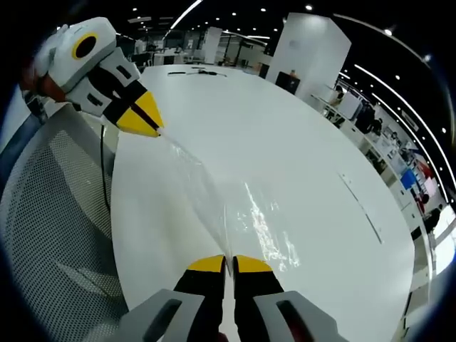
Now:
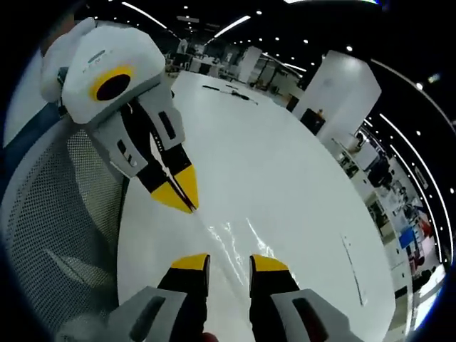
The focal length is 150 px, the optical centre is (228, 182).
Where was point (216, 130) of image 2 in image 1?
[189, 103]
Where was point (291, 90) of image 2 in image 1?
[260, 59]
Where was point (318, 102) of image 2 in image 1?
[288, 63]
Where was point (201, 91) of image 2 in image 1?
[168, 78]
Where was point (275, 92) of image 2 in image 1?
[245, 66]
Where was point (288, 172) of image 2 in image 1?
[269, 125]
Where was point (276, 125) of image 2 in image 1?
[249, 89]
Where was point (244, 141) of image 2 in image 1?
[218, 107]
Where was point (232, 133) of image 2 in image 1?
[205, 103]
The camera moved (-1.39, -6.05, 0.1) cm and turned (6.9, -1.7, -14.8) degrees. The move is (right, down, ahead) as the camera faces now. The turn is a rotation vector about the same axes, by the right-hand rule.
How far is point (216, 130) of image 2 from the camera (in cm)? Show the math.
Match in image 1: (189, 103)
Lens distortion: too large to triangulate
Depth ≈ 48.5 cm
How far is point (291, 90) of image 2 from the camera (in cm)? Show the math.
Match in image 1: (260, 59)
Lens distortion: too large to triangulate
Depth ≈ 360.9 cm
